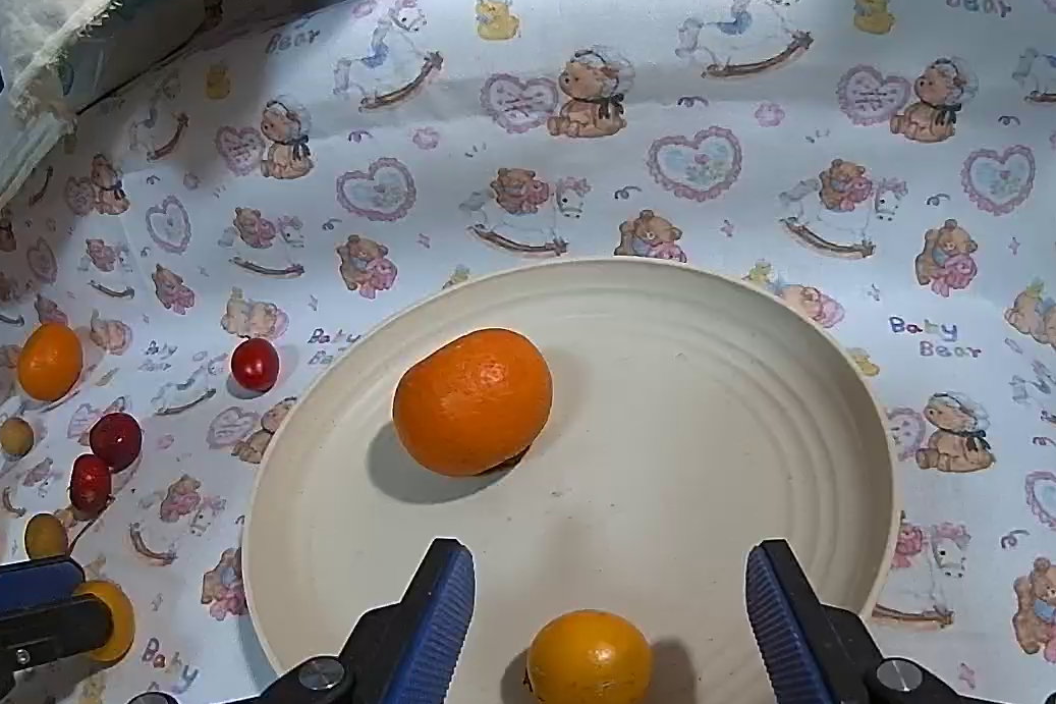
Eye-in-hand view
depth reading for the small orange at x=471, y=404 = 6.8 inches
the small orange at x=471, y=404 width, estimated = 1.9 inches
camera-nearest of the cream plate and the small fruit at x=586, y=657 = the small fruit
